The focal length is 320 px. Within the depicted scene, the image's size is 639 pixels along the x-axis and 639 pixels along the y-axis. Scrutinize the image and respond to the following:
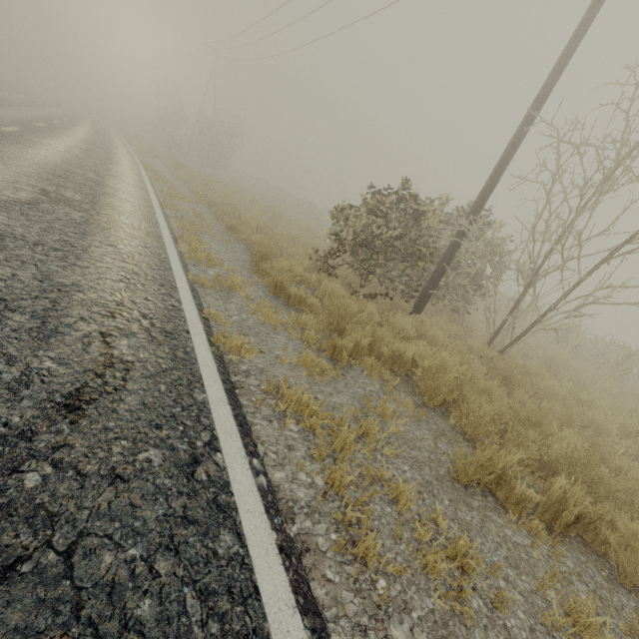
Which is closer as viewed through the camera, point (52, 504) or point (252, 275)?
point (52, 504)

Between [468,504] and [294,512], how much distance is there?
5.77 feet

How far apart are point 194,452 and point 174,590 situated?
758 millimetres

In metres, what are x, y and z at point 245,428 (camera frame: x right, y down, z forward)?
(-0.58, 0.85, 2.50)

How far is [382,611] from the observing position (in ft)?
5.83

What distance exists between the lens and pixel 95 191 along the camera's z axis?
691 cm

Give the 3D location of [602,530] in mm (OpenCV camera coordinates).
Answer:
(2687, 2005, 3033)

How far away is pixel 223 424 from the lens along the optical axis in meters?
2.37

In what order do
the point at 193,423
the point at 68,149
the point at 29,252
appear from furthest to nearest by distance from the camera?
the point at 68,149
the point at 29,252
the point at 193,423

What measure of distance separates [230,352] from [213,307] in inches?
47.7

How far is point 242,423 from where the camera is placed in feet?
8.26

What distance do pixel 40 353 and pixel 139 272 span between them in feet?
7.05

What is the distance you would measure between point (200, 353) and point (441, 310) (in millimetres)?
8619

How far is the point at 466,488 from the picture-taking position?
308 cm

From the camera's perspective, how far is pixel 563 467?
3.90 metres

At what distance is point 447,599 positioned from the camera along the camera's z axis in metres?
2.00

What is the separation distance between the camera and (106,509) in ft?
4.99

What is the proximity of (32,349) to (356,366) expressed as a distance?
11.5 ft

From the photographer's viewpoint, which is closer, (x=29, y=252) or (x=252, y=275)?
(x=29, y=252)

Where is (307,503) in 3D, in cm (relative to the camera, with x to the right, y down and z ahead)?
(-9, 126, 219)

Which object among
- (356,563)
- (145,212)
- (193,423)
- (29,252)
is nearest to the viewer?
(356,563)

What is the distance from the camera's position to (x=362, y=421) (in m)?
3.11

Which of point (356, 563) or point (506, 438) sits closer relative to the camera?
point (356, 563)
